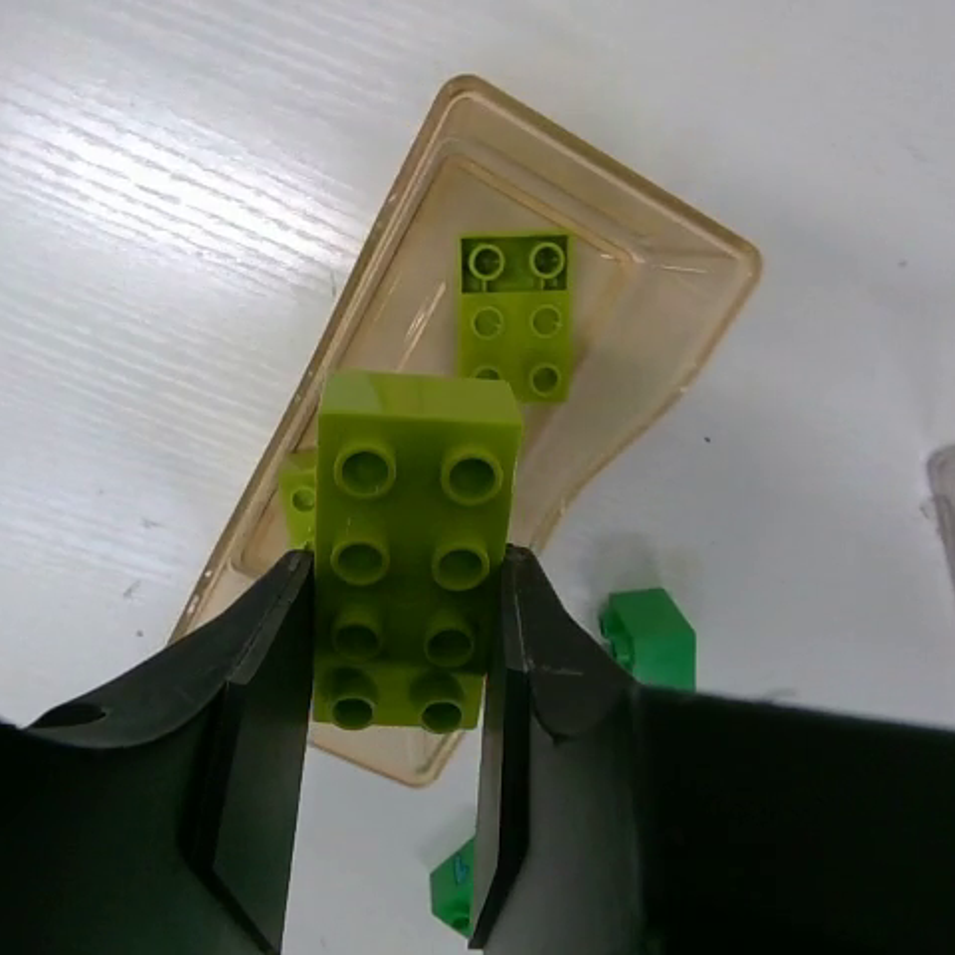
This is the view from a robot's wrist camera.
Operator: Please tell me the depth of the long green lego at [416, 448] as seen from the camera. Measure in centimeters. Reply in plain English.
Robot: The long green lego at [416, 448] has a depth from the camera of 12.3 centimeters.
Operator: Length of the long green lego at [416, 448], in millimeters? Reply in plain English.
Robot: The object referred to as the long green lego at [416, 448] is roughly 65 millimeters long.
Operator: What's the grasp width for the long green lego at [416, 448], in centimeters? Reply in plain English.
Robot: For the long green lego at [416, 448], the width is 3.2 centimeters.
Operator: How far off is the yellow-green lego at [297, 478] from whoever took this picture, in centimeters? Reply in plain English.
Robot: The z-distance from the camera to the yellow-green lego at [297, 478] is 22.8 centimeters.
